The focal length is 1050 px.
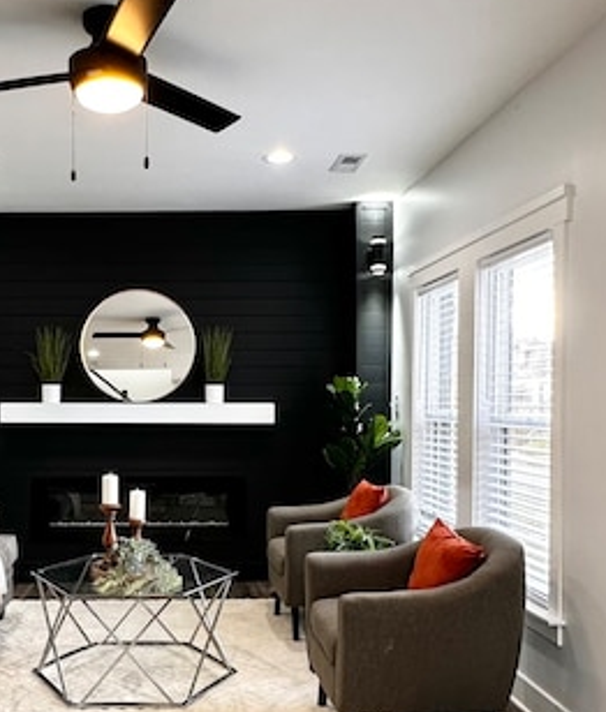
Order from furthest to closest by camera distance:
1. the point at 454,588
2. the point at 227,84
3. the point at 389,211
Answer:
the point at 389,211, the point at 227,84, the point at 454,588

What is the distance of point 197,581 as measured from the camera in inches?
189

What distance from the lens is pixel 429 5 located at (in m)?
3.78

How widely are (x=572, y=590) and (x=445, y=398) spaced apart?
2347mm

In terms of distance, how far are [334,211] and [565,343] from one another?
12.2 ft

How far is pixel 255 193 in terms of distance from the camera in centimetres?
685

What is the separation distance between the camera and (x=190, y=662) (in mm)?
5002

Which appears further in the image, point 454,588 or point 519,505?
point 519,505

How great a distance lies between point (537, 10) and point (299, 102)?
1.27 m

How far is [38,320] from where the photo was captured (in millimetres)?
7449

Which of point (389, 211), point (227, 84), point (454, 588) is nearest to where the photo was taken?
point (454, 588)

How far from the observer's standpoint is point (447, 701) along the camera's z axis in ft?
11.9

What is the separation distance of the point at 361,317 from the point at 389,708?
400 cm

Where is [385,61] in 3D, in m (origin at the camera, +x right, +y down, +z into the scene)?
(0.29, -1.10, 4.35)

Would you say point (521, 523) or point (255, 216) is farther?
point (255, 216)

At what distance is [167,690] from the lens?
443cm

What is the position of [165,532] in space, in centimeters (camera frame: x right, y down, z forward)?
(-98, 127, 741)

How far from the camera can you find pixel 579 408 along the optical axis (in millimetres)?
3992

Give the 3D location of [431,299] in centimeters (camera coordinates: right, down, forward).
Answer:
(74, -30, 654)

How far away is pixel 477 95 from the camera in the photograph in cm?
486

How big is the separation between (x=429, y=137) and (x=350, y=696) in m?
3.04

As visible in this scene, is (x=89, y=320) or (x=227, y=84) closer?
(x=227, y=84)

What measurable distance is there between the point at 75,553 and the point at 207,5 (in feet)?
15.0
